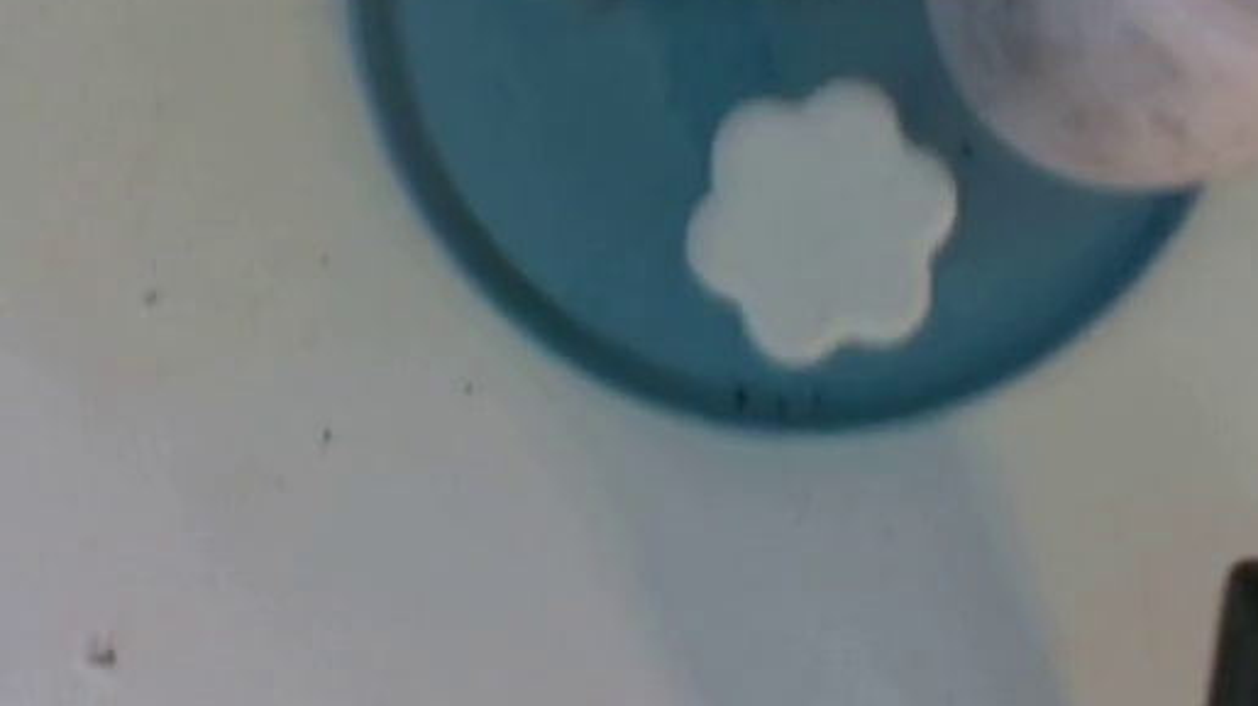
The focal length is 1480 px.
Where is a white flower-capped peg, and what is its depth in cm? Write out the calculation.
Location: (821, 225)
Opposite edges: (782, 362), (865, 84)
Apparent size = sqrt((865 - 782)**2 + (362 - 84)**2) = 290 px
Physical size ~ 3.8 cm
Depth = focal length * physical size / apparent size = 1480 * 3.8 / 290 = 19.4 cm
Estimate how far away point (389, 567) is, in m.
0.329
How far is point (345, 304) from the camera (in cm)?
32.8
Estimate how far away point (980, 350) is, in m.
0.328
